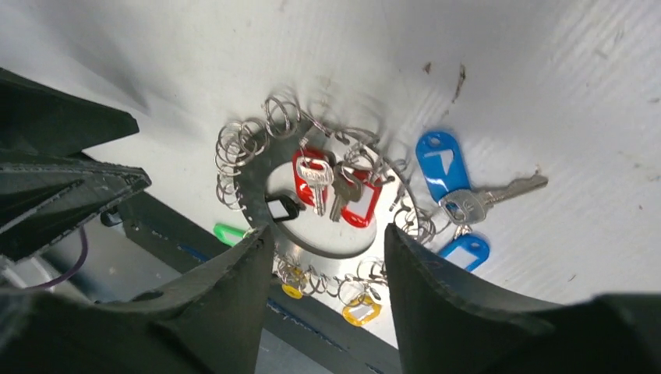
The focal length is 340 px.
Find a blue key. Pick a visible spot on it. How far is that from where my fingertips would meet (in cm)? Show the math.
Where the fingertips would meet: at (328, 230), depth ≈ 14.9 cm
Blue key: at (436, 148), depth ≈ 17.3 cm
Ahead = object depth − fingertip depth = 17.3 − 14.9 = 2.4 cm
Right of the fingertips ≈ 5.6 cm
Down from the fingertips ≈ -3.9 cm
Distance = √(ahead² + right² + down²) = √(2.4² + 5.6² + (-3.9)²) = 7.2 cm
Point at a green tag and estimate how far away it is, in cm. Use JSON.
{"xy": [227, 234], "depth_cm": 30.9}
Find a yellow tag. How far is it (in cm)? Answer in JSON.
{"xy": [358, 312], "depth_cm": 29.4}
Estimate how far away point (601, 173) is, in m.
0.148
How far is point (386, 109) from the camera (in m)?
0.175
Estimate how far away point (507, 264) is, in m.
0.198
